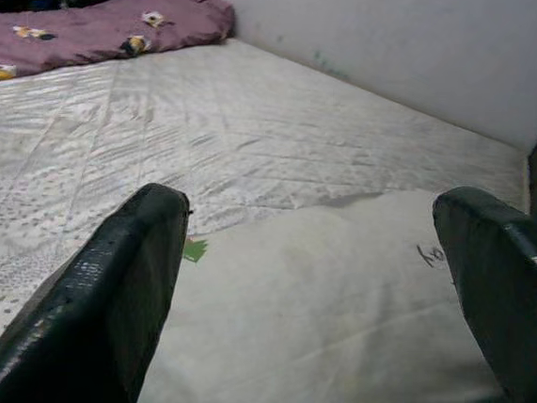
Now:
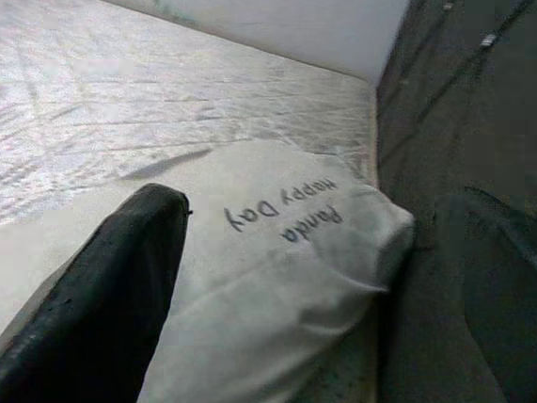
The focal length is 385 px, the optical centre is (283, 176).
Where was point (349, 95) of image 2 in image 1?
[498, 160]
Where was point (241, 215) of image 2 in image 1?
[430, 252]
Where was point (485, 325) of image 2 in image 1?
on the gripper
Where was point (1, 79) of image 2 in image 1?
[204, 111]
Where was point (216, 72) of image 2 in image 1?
[368, 124]
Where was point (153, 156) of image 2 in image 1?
[318, 190]
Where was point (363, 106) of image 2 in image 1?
[513, 173]
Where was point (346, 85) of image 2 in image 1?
[494, 150]
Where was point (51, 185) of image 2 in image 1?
[241, 200]
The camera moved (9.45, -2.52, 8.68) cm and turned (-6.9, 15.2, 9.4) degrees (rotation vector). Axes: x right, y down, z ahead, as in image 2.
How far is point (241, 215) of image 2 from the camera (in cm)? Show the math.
In image 1: (430, 252)
Lens distortion: small
With the camera's turn undone = (430, 252) rotated by (6.9, -15.2, -9.4) degrees = (326, 186)
Parallax in x = 326 - 241 = 85 px
Pixels from centre = 326 - 283 = 43 px
Depth = (focal length × move right - pixels from centre × move ahead) / parallax = (385 × 9.45 - 43 × 8.68) / 85 = (3638.25 - 373.24) / 85 = 3265.01 / 85 = 38.4 cm
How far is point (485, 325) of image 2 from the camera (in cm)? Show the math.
In image 1: it moves with the camera, so can't triangulate
Depth ≈ 8.2 cm
